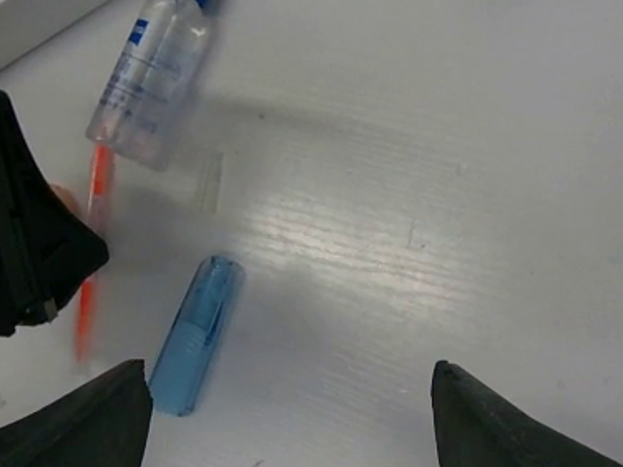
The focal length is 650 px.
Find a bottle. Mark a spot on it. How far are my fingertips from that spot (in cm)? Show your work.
Where the fingertips would meet: pixel (287, 378), depth ≈ 14.9 cm
Bottle: pixel (163, 50), depth ≈ 33.6 cm
Ahead = object depth − fingertip depth = 33.6 − 14.9 = 18.7 cm
Right of the fingertips ≈ -7.2 cm
Down from the fingertips ≈ -14.5 cm
Straight-line distance = √(ahead² + right² + down²) = √(18.7² + (-7.2)² + (-14.5)²) = 24.7 cm
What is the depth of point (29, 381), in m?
0.371
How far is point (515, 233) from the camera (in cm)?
29.9
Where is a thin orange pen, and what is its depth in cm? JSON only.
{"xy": [102, 175], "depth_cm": 36.6}
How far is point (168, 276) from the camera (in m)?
0.350
